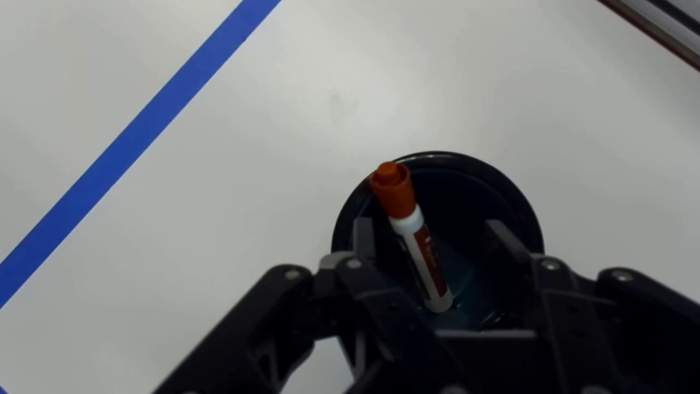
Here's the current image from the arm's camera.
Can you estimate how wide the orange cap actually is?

About 17 millimetres.

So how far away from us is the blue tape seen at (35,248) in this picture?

About 292 millimetres.

